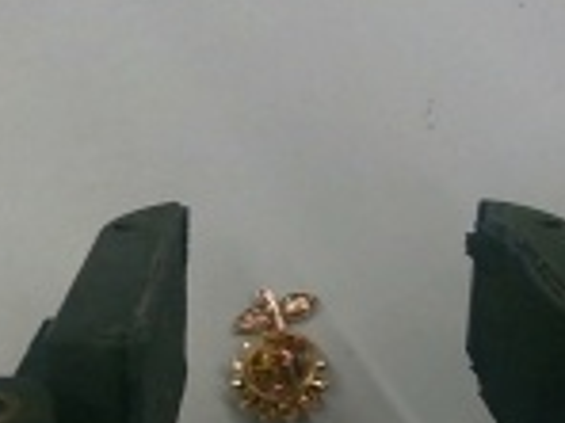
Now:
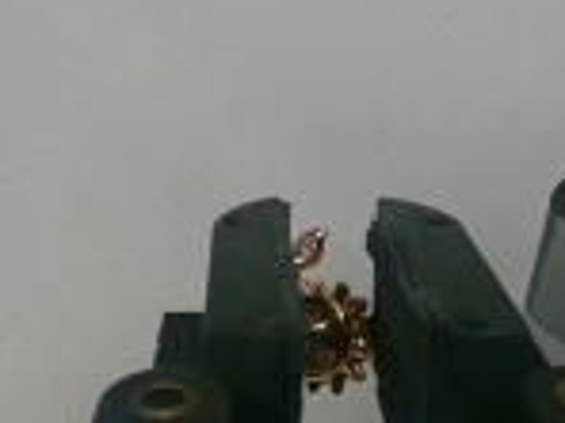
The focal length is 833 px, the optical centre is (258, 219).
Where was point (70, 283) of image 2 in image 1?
[66, 196]
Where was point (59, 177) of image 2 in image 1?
[75, 79]
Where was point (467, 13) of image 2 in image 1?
[544, 9]
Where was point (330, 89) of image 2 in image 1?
[385, 54]
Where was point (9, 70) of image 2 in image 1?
out of view
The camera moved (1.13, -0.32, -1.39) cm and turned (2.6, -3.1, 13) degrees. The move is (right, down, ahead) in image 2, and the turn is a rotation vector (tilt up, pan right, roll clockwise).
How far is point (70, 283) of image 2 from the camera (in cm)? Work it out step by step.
In image 1: (66, 196)
Lens distortion: small
With the camera's turn undone = (66, 196) rotated by (-2.6, 3.1, -13) degrees = (116, 272)
Disparity in x = 116 - 70 = 46 px
Pixels from centre = 116 - 258 = -142 px
Depth = (focal length * move right - pixels from centre * move ahead) / disparity = (833 * 1.13 - (-142) * (-1.39)) / 46 = (941.29 - 197.38) / 46 = 743.91 / 46 = 16.2 cm
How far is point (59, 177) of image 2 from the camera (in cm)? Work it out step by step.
In image 1: (75, 79)
Lens distortion: small
With the camera's turn undone = (75, 79) rotated by (-2.6, 3.1, -13) degrees = (100, 157)
Disparity in x = 100 - 59 = 41 px
Pixels from centre = 100 - 258 = -158 px
Depth = (focal length * move right - pixels from centre * move ahead) / disparity = (833 * 1.13 - (-158) * (-1.39)) / 41 = (941.29 - 219.62) / 41 = 721.67 / 41 = 17.6 cm
